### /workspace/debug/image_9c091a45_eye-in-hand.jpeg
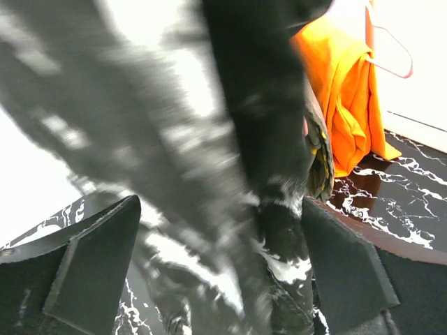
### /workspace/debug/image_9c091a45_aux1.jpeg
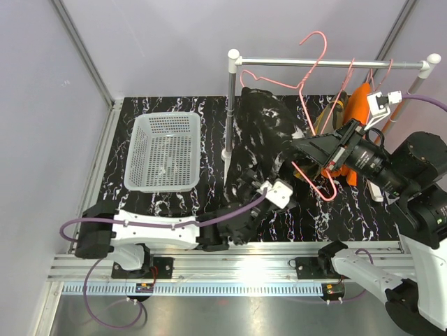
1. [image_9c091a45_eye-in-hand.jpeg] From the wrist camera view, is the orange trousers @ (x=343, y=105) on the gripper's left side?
No
